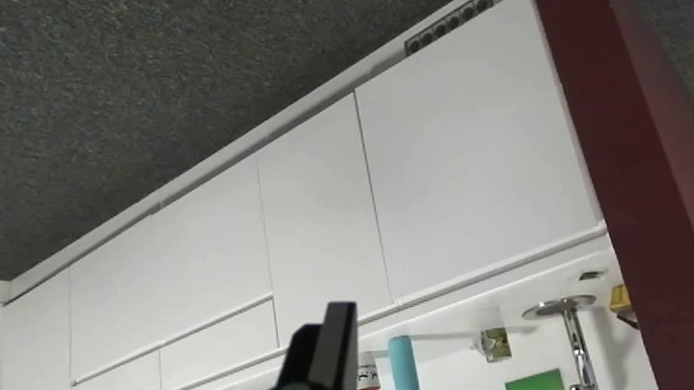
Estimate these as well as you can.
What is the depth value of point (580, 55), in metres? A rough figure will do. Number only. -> 1.57
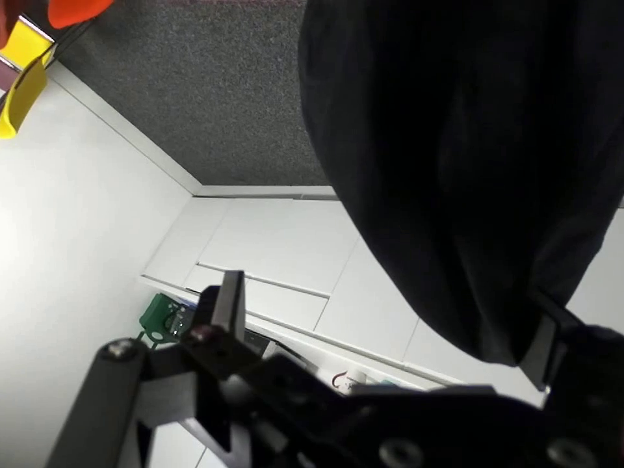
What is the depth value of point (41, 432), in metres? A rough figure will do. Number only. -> 2.80
